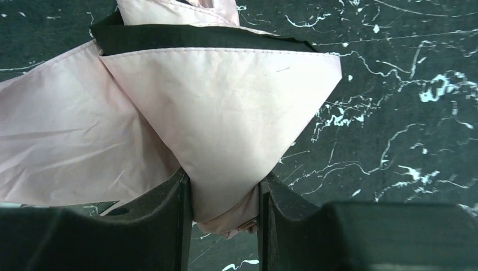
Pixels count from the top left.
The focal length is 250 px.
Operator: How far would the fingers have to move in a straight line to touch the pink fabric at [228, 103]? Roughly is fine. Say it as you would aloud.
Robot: Sixty-two millimetres
